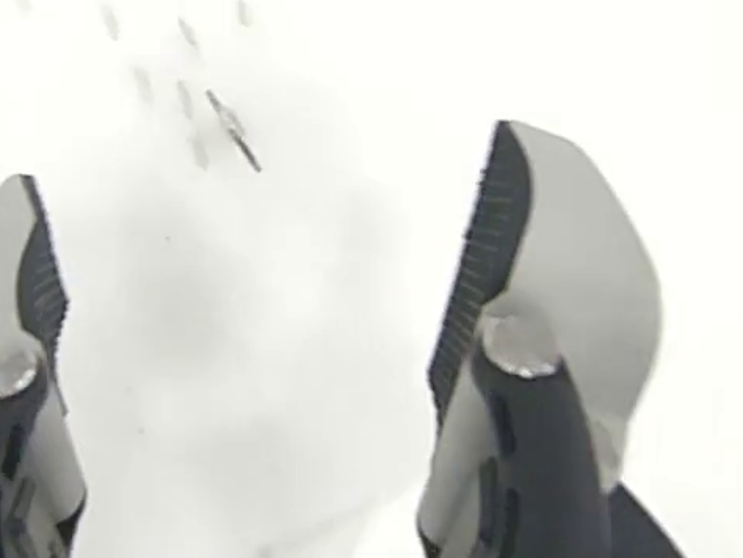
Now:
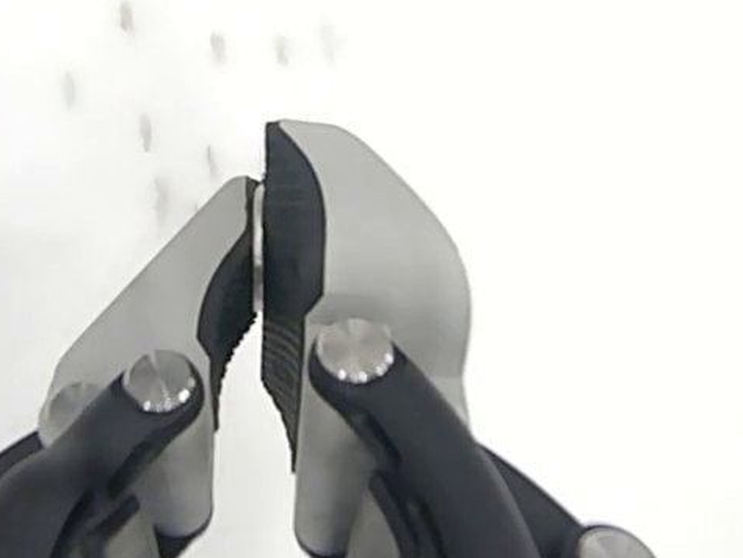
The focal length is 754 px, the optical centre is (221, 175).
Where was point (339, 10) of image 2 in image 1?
out of view
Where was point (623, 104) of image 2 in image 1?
out of view
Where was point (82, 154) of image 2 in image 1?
[55, 64]
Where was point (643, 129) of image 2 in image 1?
out of view
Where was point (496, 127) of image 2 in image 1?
out of view
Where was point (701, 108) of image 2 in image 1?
out of view
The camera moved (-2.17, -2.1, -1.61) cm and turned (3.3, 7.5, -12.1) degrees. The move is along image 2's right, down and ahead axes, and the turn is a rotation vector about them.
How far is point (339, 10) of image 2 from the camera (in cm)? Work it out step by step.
In image 1: out of view, so can't triangulate
Depth ≈ 20.6 cm
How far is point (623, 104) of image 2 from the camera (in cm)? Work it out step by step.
In image 1: out of view, so can't triangulate
Depth ≈ 22.3 cm
